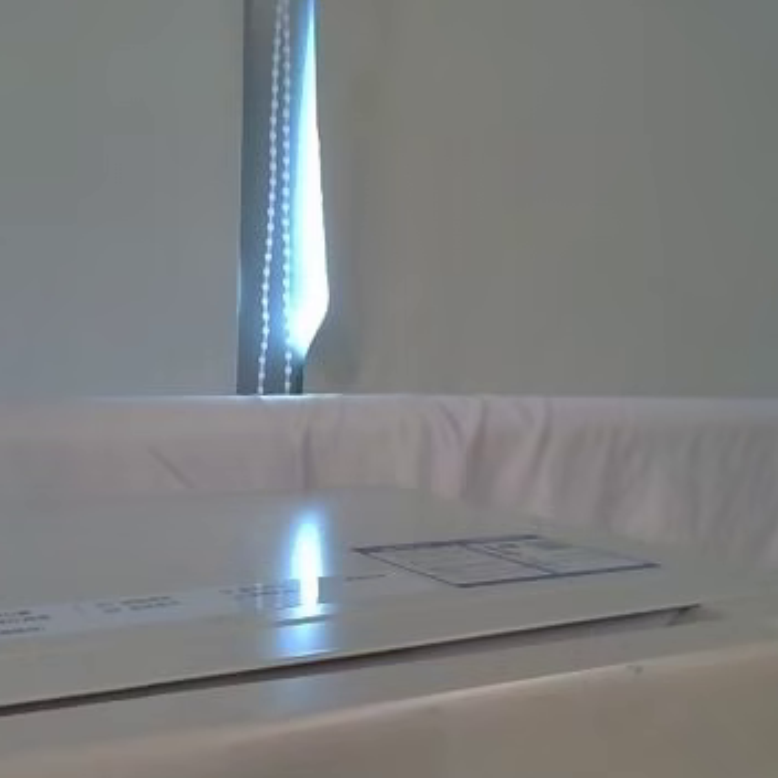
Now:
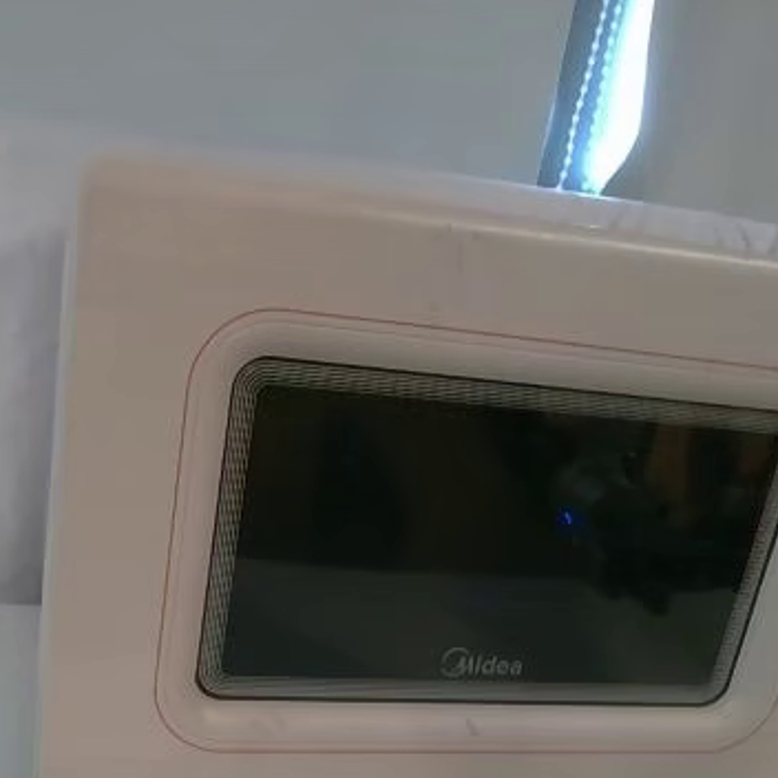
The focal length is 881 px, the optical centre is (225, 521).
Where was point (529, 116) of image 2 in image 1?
[215, 290]
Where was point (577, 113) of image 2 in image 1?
[266, 282]
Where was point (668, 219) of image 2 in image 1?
[372, 416]
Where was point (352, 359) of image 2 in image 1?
out of view
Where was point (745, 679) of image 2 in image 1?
out of view
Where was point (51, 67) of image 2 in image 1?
out of view
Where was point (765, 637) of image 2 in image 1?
out of view
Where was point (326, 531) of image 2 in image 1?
out of view
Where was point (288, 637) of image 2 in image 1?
out of view
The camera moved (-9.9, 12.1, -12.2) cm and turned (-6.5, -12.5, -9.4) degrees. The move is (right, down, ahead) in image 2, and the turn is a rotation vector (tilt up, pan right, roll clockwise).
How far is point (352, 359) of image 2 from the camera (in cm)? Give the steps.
In image 1: out of view, so can't triangulate
Depth by eye ≈ 28.3 cm
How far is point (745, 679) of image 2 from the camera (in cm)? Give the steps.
In image 1: out of view, so can't triangulate
Depth by eye ≈ 36.4 cm
